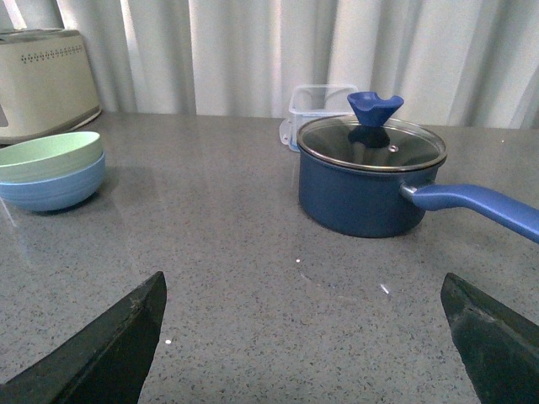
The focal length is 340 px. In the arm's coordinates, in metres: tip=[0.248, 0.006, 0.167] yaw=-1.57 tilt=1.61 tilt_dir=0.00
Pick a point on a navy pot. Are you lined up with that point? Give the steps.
Navy pot: at (370, 189)
Going straight down, the gripper lands: below the picture
Offset right in the picture ≈ 0.093 m
Offset up in the picture ≈ 0.235 m
Picture right, in the arm's axes = (cos(yaw), sin(yaw)) = (cos(-1.57), sin(-1.57)) = (0.001, -1.000)
Picture up, in the arm's axes = (-sin(yaw), cos(yaw)) = (1.000, 0.001)
Move = offset right × picture right + offset up × picture up = 0.093 × (0.001, -1.000) + 0.235 × (1.000, 0.001) = (0.235, -0.093) m
Target = tip + move = (0.248, 0.006) + (0.235, -0.093) = (0.483, -0.087) m
Distance to move = √(0.235² + (-0.093)²) = 0.253 m
Lined up (within 0.02 m)? 0.253 ≥ 0.02, so no
